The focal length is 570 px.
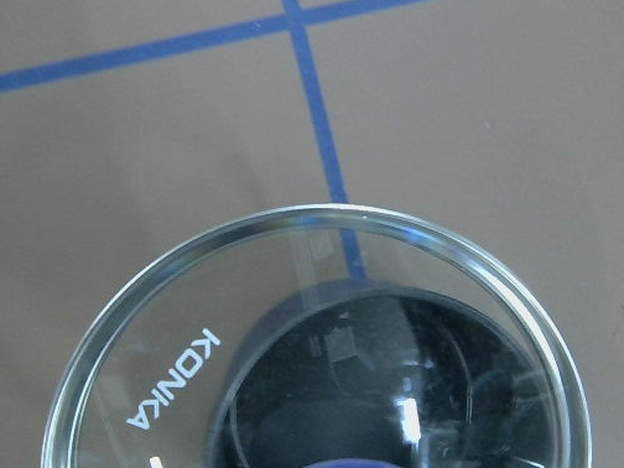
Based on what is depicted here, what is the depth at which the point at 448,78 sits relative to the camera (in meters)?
0.352

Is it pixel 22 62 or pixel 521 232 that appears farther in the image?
pixel 521 232

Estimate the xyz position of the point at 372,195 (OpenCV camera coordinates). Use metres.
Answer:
(0.037, -0.024, 0.351)

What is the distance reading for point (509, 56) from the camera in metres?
0.357

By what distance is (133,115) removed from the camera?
1.081 ft

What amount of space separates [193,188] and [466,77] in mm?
179

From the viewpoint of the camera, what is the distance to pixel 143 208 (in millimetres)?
333

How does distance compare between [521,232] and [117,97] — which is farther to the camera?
[521,232]

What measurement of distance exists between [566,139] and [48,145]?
1.028ft

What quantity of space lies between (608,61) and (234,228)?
11.47 inches

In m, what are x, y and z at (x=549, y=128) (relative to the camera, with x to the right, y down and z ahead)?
(0.149, -0.067, 0.362)

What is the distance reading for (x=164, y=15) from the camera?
0.328m

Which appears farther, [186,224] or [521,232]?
[521,232]

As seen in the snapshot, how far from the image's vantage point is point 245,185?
1.116 feet

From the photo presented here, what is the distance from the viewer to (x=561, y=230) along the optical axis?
367mm

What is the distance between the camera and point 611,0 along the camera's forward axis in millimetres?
363

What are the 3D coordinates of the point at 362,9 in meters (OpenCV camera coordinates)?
(0.030, -0.135, 0.343)

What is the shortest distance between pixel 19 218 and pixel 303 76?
0.604 feet

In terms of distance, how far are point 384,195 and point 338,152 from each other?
0.038 metres

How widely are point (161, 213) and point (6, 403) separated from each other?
0.141m

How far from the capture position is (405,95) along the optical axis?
350 mm
